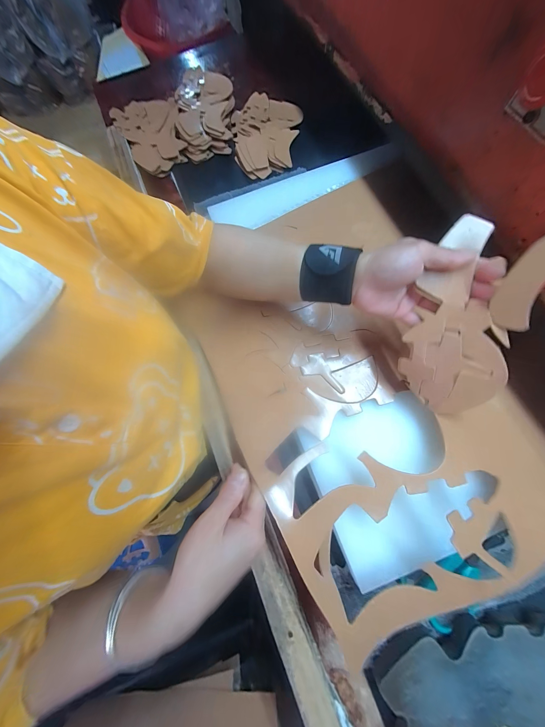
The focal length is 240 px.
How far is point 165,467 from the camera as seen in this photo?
227 mm

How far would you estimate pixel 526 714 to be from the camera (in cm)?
24.1

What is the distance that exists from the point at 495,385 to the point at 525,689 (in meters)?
0.32

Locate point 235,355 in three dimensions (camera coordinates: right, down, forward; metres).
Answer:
(-0.055, -0.012, 0.343)

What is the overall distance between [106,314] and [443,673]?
486mm

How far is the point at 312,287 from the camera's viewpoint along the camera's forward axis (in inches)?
9.98

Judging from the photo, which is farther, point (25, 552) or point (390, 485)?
point (390, 485)

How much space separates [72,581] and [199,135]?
0.67 meters

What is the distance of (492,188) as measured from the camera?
27.8 centimetres

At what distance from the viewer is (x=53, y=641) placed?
195mm

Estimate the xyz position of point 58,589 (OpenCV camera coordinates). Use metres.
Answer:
(-0.143, 0.152, 0.158)

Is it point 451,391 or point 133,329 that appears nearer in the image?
point 133,329

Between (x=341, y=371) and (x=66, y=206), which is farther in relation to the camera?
(x=341, y=371)

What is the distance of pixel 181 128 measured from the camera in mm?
482

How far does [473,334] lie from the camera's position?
223 millimetres

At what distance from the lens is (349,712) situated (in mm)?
269

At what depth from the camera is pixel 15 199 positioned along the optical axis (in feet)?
0.49

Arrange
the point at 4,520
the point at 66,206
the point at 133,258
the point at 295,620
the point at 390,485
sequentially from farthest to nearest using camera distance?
the point at 295,620
the point at 390,485
the point at 133,258
the point at 66,206
the point at 4,520

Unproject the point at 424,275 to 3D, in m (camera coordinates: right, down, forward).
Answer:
(0.145, -0.084, 0.226)

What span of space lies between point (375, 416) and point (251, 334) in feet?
0.66

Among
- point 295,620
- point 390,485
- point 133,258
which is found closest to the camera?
point 133,258

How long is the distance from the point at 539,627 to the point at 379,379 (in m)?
0.31
